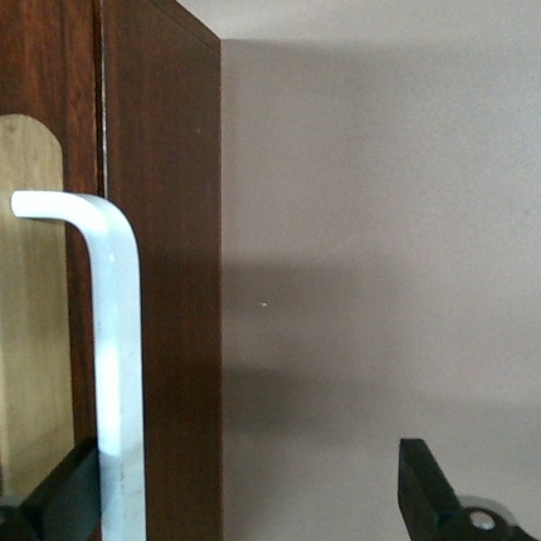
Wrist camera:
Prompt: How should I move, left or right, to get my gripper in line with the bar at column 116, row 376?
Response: I'd say left.

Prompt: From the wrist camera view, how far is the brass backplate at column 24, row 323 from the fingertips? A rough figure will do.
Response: The brass backplate at column 24, row 323 is 9 centimetres away.

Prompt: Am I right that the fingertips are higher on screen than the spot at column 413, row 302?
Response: No.

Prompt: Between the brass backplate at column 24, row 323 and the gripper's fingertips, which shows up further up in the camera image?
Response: The brass backplate at column 24, row 323 is further up in the camera image.

